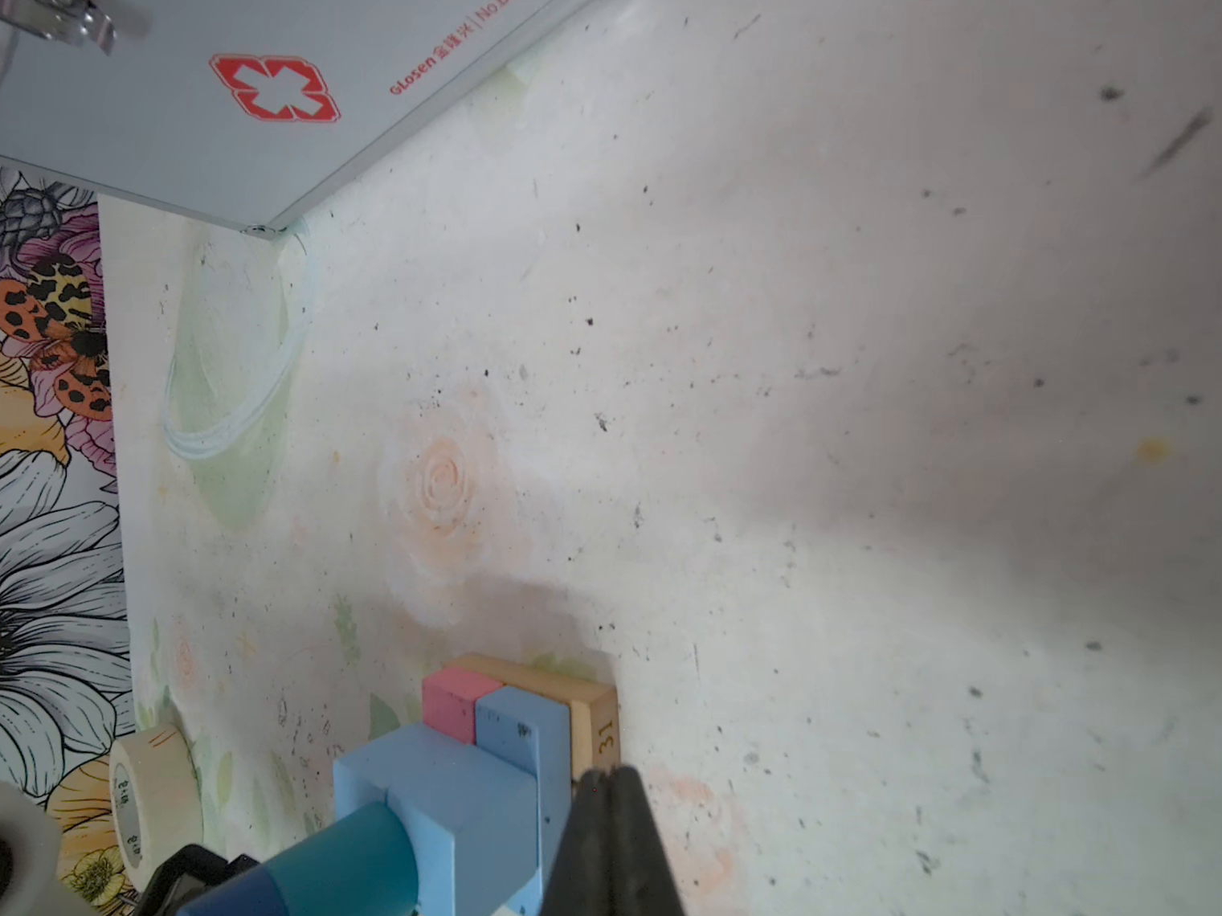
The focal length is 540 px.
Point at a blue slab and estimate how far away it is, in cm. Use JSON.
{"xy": [459, 798], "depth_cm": 14.9}
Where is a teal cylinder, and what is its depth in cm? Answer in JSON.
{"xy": [347, 878], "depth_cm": 13.5}
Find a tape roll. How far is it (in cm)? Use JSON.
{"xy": [154, 795], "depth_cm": 42.8}
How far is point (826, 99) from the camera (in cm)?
12.8
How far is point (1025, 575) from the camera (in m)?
0.111
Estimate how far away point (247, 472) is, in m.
0.346
